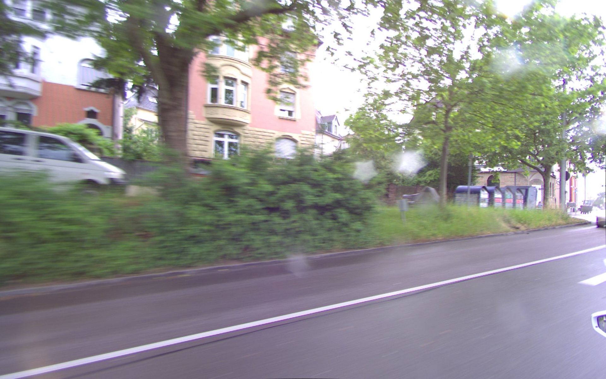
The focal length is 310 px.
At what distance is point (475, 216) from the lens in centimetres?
1334

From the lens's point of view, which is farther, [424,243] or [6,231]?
[424,243]

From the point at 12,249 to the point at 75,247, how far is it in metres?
0.85

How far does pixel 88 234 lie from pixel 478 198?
17.5 meters

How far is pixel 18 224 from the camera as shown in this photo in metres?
4.90

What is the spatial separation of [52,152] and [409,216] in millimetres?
11467

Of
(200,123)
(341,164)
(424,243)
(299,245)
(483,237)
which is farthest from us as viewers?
(200,123)

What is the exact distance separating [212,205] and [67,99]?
18.6 meters

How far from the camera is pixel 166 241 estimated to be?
6.09 m

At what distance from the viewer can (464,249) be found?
9.10m

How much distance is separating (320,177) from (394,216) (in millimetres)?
4289

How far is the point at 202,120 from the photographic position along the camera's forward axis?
66.6 feet

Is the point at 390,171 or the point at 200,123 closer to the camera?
the point at 200,123

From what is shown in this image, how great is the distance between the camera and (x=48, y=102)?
1896 cm

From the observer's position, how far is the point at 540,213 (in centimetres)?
1634

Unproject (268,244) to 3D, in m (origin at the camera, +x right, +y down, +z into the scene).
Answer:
(-0.87, 1.19, 7.36)

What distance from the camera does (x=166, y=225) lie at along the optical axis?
645 centimetres

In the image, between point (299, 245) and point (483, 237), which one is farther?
point (483, 237)

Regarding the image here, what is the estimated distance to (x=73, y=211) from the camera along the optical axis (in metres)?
5.45

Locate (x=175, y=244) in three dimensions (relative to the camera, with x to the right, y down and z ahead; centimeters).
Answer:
(-267, 104, 638)

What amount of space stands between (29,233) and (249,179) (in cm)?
416

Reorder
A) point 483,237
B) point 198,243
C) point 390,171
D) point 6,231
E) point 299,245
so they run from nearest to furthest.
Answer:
1. point 6,231
2. point 198,243
3. point 299,245
4. point 483,237
5. point 390,171

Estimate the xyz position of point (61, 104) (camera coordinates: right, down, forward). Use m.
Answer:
(-15.17, -5.19, 19.30)
